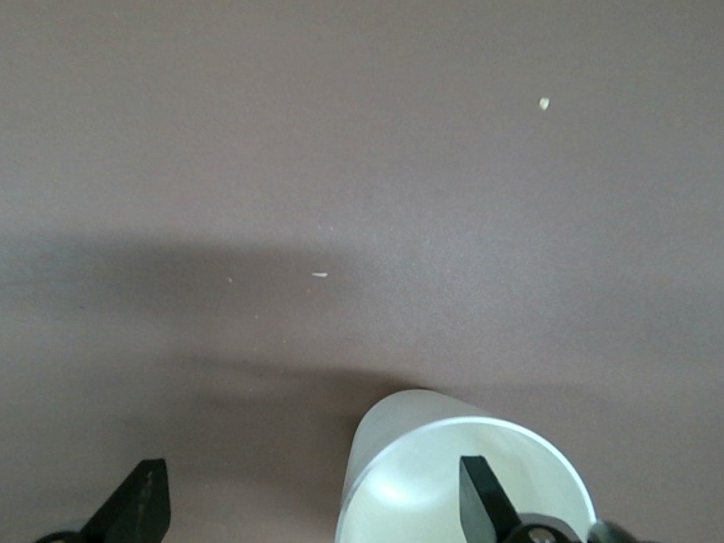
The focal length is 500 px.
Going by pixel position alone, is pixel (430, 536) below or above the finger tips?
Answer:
Pixel (430, 536) appears below the finger tips in the picture.
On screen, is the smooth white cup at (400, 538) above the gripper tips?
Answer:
No.
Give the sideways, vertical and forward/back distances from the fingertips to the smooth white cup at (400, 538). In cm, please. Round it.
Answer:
3cm right, 5cm down and 3cm forward in the hand's frame.
